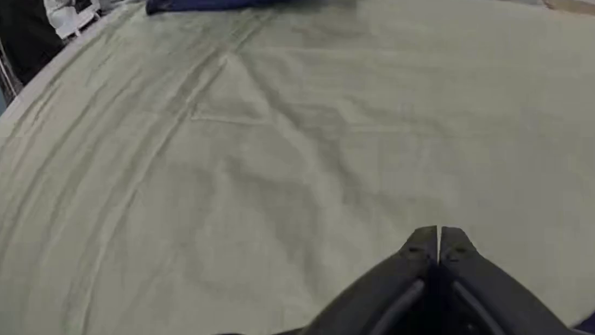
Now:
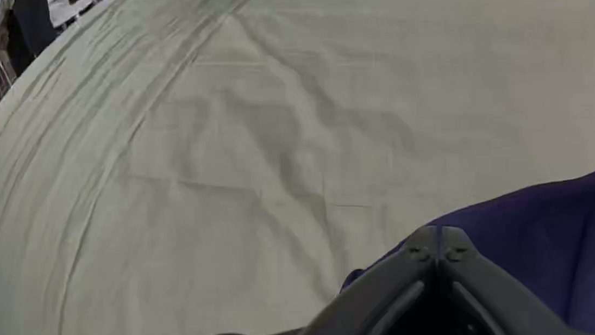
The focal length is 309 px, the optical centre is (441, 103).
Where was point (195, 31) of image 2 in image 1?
[196, 69]
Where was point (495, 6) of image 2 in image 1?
[528, 46]
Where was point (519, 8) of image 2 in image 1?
[552, 48]
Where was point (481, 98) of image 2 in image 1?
[528, 170]
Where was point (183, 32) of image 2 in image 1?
[183, 69]
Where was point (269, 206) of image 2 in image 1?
[295, 317]
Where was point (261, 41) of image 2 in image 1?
[270, 88]
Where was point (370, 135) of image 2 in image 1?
[407, 225]
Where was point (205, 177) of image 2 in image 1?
[215, 272]
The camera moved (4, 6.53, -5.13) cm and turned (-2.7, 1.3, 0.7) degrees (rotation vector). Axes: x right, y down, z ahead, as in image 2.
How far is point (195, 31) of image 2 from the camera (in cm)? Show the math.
Match in image 1: (196, 69)
Lens distortion: too large to triangulate
Depth by eye ≈ 45.9 cm
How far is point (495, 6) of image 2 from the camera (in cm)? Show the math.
Match in image 1: (528, 46)
Lens distortion: small
With the camera's turn undone = (528, 46) rotated by (2.7, -1.3, -0.7) degrees = (521, 30)
Shift in x = 521 − 495 = 26 px
Pixels from centre = 521 − 441 = 80 px
Depth = (focal length × move right − pixels from centre × move ahead) ÷ shift = (309 × 4 − 80 × (-5.13)) ÷ 26 = (1236 − (-410.4)) ÷ 26 = 1646.4 ÷ 26 = 63.3 cm
